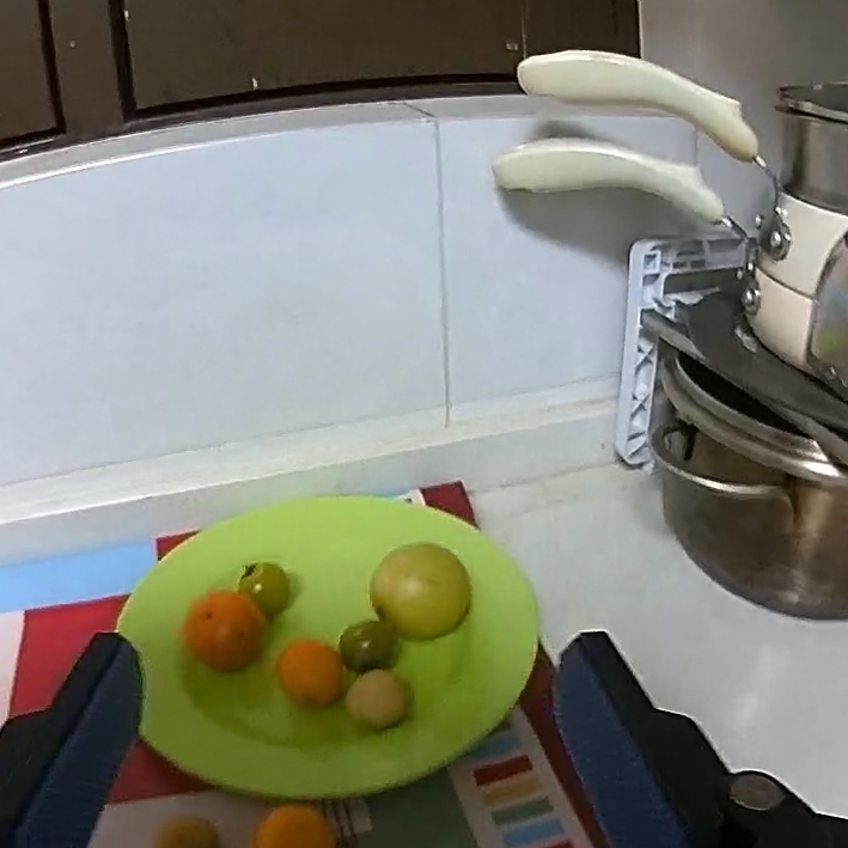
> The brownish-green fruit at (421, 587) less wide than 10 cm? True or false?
true
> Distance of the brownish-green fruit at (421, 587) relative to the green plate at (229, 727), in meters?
about 0.115 m
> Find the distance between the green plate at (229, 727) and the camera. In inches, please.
about 12.9 in
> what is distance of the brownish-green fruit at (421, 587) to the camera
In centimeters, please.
about 35.3 cm
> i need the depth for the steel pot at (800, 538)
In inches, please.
about 13.1 in
